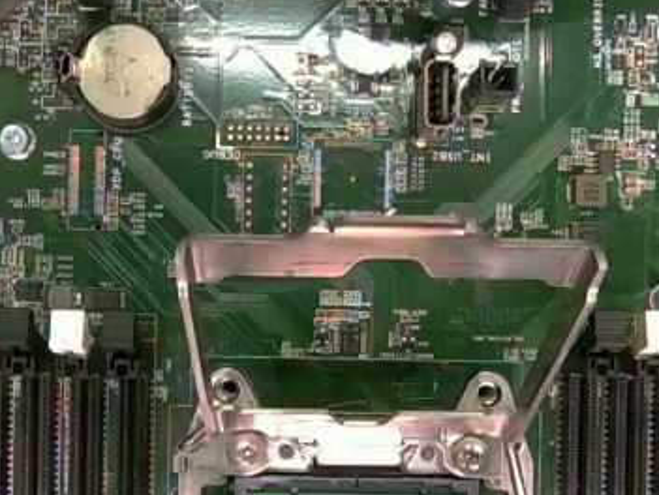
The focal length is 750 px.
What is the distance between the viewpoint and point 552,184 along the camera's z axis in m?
0.16

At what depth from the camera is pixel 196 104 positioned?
0.531ft

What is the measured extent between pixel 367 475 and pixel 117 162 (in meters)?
0.09

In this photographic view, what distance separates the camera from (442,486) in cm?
15.3

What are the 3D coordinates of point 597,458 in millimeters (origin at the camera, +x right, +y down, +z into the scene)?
(57, 45, 156)

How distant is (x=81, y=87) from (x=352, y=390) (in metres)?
0.09

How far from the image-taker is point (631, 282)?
162mm

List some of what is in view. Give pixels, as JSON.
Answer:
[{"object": "cover", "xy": [387, 240]}]

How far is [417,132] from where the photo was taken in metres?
0.16

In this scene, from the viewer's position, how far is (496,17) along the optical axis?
16.6 cm

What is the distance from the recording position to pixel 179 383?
157 millimetres

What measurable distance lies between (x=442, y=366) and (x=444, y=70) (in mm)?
61

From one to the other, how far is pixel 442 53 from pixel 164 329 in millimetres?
81

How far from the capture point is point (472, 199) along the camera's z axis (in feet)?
0.53

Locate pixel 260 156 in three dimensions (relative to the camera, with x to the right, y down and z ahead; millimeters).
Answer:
(-15, -19, 161)
